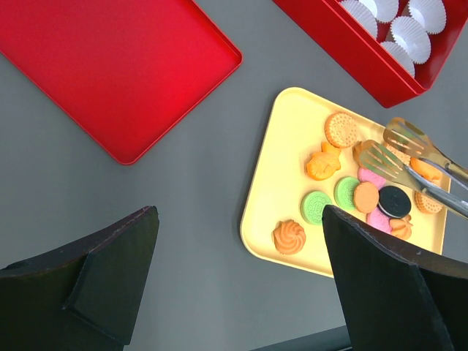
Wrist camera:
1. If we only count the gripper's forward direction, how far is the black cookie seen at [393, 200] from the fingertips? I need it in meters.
0.143 meters from the fingertips.
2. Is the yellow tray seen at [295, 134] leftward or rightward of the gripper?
From what I can see, right.
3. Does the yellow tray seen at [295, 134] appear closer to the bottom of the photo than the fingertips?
No.
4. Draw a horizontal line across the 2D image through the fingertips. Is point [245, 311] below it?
Yes.
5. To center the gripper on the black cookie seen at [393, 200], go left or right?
I'd say right.
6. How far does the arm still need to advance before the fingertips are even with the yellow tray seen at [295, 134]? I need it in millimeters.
Around 200 millimeters forward.
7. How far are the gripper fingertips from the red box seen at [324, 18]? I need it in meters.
I'd put it at 0.321 meters.
